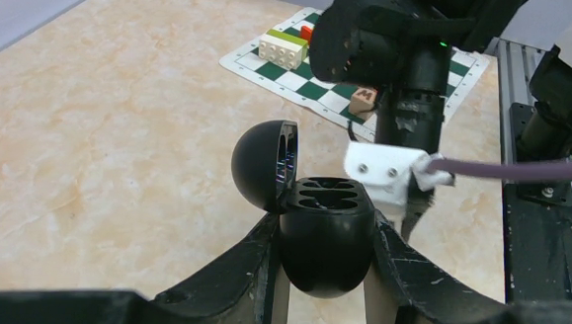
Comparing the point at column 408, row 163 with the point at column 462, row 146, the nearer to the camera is the point at column 408, row 163.
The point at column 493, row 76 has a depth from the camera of 69.3 cm.
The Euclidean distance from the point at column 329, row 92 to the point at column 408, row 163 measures 36.1 cm.
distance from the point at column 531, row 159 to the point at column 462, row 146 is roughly 9.0 cm
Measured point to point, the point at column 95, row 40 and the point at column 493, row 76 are 64.0 cm apart.
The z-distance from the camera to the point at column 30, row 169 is 48.6 cm.
